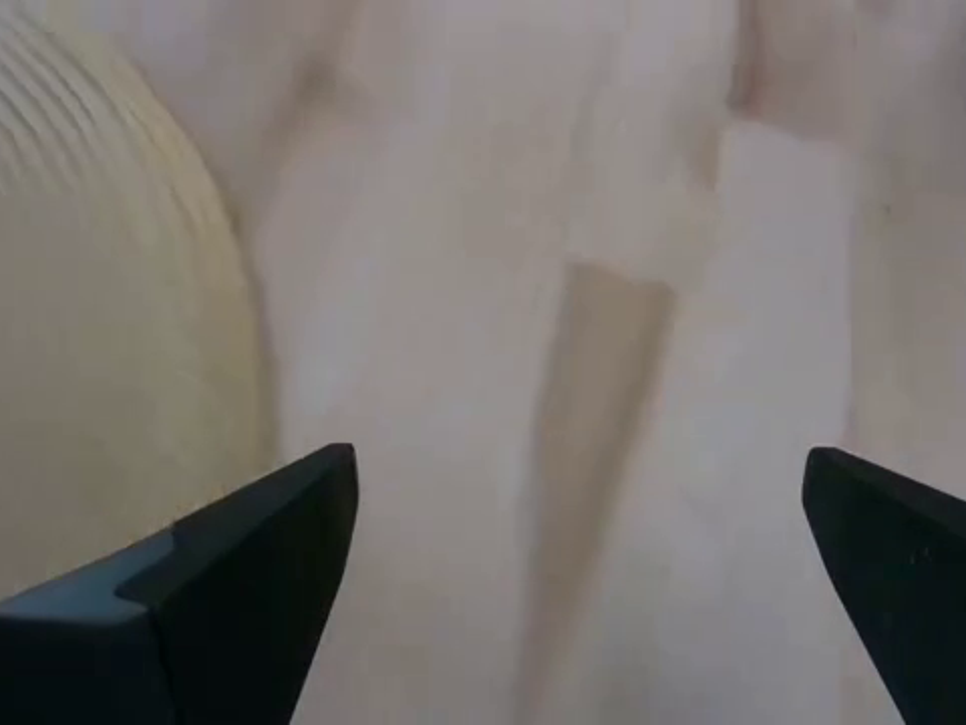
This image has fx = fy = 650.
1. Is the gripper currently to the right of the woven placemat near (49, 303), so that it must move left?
Yes
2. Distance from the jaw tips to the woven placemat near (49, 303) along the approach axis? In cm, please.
5.3
